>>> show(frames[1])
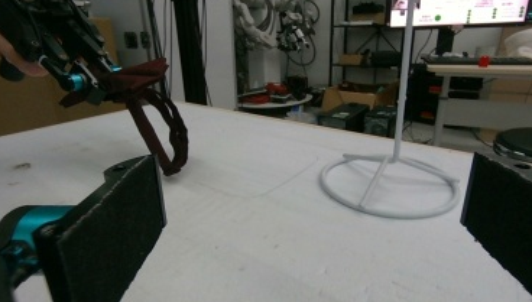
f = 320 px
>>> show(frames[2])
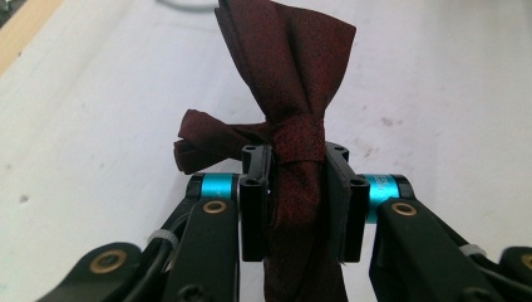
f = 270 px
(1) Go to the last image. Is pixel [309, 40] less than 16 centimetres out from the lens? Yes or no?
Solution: Yes
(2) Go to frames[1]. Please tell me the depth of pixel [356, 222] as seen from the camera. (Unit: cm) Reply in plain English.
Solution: 26 centimetres.
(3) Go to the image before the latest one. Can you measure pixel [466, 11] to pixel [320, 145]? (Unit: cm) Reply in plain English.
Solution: Roughly 146 centimetres.
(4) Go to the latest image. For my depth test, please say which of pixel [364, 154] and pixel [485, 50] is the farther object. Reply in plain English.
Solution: It's pixel [485, 50].
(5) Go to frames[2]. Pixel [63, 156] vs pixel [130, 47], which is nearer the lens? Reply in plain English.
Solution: The closer one is pixel [63, 156].
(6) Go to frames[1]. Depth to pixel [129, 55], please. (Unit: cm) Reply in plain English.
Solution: It's roughly 237 centimetres from the lens.
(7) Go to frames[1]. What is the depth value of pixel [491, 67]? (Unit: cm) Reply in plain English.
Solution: 121 centimetres.
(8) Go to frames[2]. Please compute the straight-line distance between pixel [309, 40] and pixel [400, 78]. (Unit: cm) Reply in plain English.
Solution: It's about 18 centimetres.
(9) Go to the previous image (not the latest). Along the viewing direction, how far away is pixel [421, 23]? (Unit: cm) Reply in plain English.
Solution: Looks like 153 centimetres.
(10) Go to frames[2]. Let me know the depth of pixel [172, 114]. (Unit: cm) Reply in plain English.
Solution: The depth is 23 centimetres.
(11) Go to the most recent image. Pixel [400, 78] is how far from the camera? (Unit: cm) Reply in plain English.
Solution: Roughly 24 centimetres from the viewpoint.
